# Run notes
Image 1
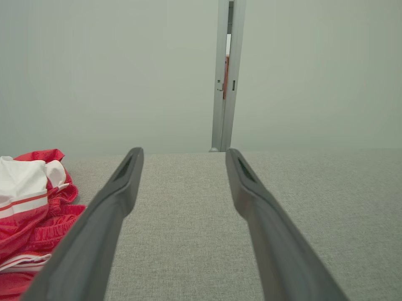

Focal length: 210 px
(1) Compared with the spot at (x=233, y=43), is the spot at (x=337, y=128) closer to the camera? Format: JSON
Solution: {"result": false}
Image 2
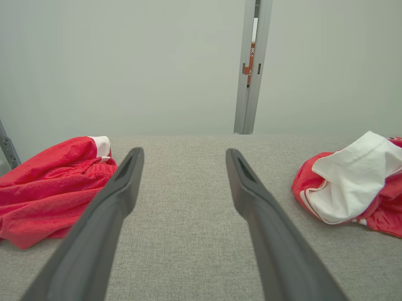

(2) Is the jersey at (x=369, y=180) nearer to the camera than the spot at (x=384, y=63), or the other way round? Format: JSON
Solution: {"result": "jersey at (x=369, y=180)"}
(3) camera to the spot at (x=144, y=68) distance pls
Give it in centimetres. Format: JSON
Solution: {"result_cm": 68.0}
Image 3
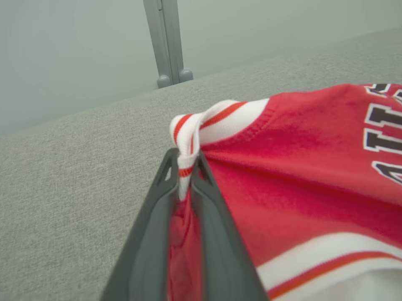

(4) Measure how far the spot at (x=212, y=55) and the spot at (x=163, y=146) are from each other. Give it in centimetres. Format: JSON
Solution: {"result_cm": 47.2}
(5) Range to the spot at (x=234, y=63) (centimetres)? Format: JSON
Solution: {"result_cm": 62.6}
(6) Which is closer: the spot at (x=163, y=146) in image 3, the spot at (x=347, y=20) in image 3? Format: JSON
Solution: {"result": "spot at (x=163, y=146) in image 3"}
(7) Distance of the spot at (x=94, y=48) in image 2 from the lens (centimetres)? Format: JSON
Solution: {"result_cm": 63.6}
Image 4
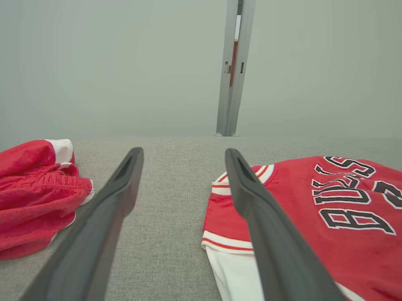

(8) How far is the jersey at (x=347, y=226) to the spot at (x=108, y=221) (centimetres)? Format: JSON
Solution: {"result_cm": 26.4}
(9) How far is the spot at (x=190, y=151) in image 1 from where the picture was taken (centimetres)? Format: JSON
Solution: {"result_cm": 80.4}
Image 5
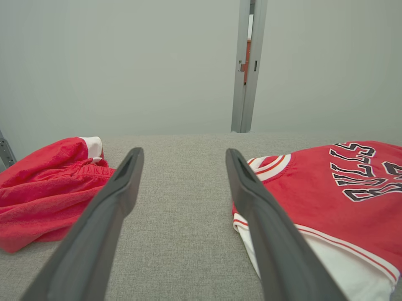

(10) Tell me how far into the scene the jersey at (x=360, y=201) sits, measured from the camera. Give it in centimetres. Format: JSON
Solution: {"result_cm": 26.3}
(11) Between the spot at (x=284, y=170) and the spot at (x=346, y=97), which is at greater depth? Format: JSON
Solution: {"result": "spot at (x=346, y=97)"}
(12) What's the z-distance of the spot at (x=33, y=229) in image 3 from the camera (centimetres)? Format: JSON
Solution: {"result_cm": 14.8}
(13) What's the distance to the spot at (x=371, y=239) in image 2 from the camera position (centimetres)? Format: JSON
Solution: {"result_cm": 25.2}
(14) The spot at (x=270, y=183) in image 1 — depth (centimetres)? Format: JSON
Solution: {"result_cm": 38.1}
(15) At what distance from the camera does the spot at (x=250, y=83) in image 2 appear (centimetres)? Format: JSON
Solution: {"result_cm": 73.8}
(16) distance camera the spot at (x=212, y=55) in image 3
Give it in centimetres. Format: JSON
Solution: {"result_cm": 58.4}
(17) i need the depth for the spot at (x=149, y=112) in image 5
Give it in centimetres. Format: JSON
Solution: {"result_cm": 75.1}
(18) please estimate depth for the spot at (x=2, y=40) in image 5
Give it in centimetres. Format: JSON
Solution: {"result_cm": 58.3}
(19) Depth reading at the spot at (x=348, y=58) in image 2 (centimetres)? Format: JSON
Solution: {"result_cm": 71.3}
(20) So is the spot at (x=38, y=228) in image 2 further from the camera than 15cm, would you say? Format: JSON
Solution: {"result": true}
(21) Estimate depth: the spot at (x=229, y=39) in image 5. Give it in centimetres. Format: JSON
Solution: {"result_cm": 65.6}
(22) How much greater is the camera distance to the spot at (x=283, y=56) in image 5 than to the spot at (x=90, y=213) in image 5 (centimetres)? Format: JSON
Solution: {"result_cm": 62.9}
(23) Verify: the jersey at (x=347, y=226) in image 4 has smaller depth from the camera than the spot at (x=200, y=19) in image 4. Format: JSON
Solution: {"result": true}
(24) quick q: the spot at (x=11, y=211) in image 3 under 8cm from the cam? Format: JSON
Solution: {"result": false}
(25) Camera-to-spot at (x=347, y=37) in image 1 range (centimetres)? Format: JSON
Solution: {"result_cm": 70.0}
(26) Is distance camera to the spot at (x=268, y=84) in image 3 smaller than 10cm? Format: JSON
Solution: {"result": false}
